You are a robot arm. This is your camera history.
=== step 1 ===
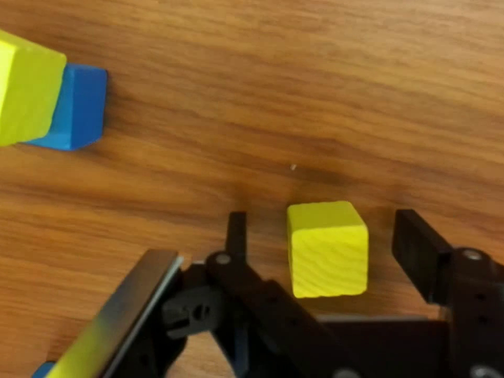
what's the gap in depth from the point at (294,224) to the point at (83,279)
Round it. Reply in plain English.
Looks like 4 cm.
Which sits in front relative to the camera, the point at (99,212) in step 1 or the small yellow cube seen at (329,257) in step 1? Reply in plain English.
Pretty sure it's the small yellow cube seen at (329,257) in step 1.
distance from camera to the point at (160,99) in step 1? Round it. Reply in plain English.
It's about 16 cm away.
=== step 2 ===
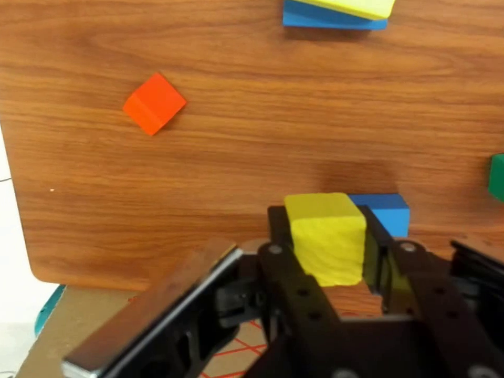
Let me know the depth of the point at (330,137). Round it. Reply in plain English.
Depth: 29 cm.
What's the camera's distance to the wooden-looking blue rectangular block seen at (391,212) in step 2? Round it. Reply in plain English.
29 cm from the camera.
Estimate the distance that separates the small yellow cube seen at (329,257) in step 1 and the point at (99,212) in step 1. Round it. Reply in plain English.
Roughly 10 cm.
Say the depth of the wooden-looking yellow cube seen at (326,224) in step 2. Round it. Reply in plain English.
Roughly 15 cm.
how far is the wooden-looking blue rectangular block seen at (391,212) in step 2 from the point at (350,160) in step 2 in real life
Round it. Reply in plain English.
Around 5 cm, point to point.
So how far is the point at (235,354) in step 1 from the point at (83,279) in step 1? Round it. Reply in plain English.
Best guess: 11 cm.
